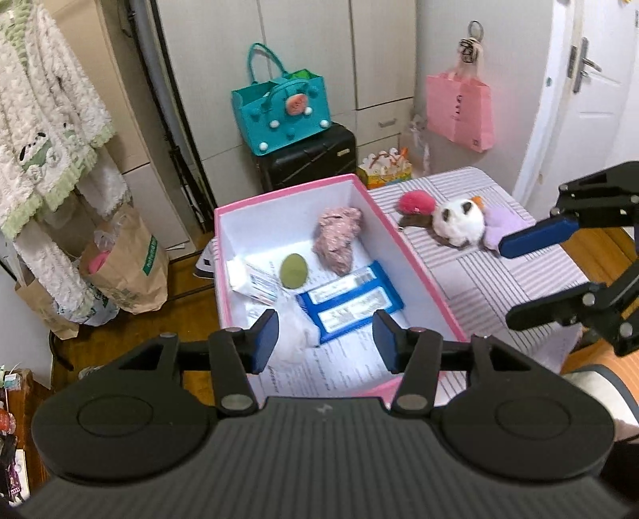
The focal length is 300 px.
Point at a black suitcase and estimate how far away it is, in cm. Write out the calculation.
Pixel: (329, 153)
Edges: (256, 166), (355, 145)
Apparent span = √((355 - 256)² + (166 - 145)²) = 101 px
Real span ≈ 35.9 cm
Distance = focal length · real span / apparent span = 300 · 35.9 / 101 = 106.6 cm
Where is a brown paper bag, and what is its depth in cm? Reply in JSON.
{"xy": [134, 272], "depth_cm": 87.9}
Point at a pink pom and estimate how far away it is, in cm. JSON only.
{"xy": [413, 202], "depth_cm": 48.6}
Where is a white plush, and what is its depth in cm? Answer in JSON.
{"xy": [458, 220], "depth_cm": 41.5}
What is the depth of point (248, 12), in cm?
72.2
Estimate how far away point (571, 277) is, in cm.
38.3
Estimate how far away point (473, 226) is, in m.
0.41
